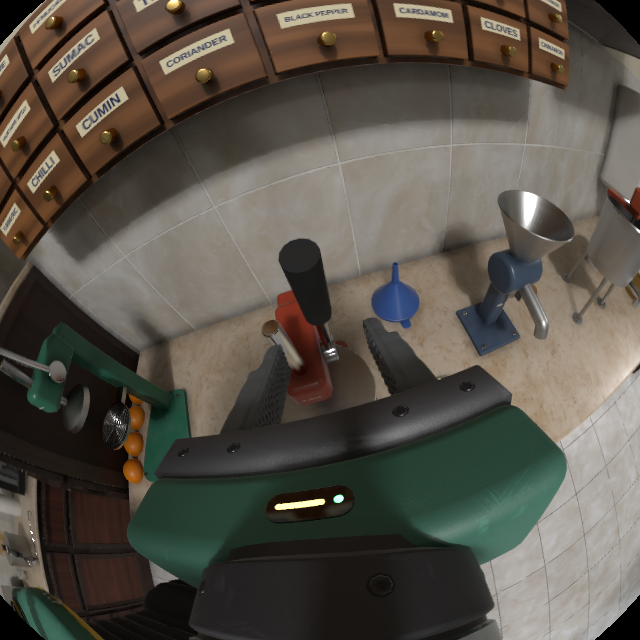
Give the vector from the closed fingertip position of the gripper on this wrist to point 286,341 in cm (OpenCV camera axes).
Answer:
(-3.4, 0.0, 4.5)

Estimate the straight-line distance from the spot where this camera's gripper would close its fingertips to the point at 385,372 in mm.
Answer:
73

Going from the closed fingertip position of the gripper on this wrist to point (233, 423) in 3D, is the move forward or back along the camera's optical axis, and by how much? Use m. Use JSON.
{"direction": "back", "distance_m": 0.086}

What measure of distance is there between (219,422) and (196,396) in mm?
103

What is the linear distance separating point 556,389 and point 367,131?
0.640m

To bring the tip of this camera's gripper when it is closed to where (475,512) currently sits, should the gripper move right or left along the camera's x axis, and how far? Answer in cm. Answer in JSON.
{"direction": "right", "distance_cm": 2.3}

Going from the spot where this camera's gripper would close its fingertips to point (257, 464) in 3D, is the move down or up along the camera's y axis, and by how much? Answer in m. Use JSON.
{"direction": "down", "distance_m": 0.019}

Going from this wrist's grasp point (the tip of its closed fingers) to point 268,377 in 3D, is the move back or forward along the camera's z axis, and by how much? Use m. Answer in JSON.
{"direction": "back", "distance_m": 0.048}

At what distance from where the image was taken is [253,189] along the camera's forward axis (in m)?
0.420

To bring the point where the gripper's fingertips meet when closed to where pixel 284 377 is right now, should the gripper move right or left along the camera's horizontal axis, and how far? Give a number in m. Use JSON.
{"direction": "left", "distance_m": 0.028}

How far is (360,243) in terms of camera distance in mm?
575

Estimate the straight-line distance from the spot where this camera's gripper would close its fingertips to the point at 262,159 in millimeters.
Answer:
371

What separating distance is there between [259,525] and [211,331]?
692 millimetres

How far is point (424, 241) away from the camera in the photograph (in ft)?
1.975

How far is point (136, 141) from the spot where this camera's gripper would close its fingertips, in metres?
0.335

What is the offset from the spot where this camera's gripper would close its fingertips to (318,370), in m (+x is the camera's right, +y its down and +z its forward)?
(-0.006, 0.038, 0.100)

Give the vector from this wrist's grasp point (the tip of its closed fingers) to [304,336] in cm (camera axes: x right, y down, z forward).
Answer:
(-2.3, 0.1, 12.8)

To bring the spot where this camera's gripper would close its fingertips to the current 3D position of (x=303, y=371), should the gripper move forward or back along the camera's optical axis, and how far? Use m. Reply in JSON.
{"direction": "forward", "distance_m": 0.094}

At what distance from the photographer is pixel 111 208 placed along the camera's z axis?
34.9cm

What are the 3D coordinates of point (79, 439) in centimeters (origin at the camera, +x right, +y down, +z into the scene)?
(-59.6, 29.6, 37.6)
